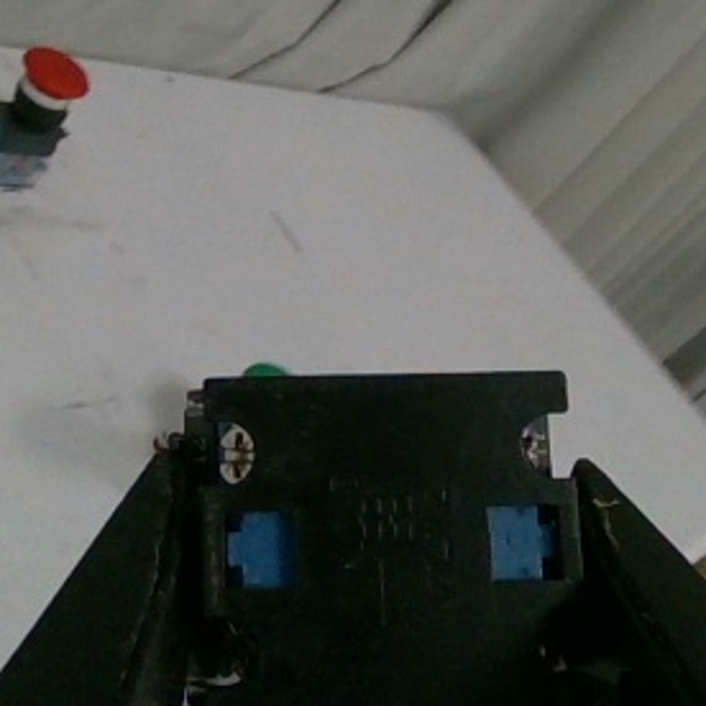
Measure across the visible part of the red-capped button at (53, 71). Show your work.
Actual span ~ 3.4 cm
Endpoints: (30, 48), (77, 95)
Apparent span = sqrt((77 - 30)**2 + (95 - 48)**2) = 66 px
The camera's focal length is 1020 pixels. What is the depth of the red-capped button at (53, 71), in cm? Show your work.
Distance = focal length * actual span / apparent span = 1020 * 3.4 / 66 = 52.5 cm
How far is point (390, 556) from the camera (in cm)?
8.3
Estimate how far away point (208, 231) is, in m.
0.650
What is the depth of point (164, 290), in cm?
58.2
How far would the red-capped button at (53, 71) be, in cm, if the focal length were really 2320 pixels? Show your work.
Distance = focal length * actual span / apparent span = 2320 * 3.4 / 66 = 119.5 cm
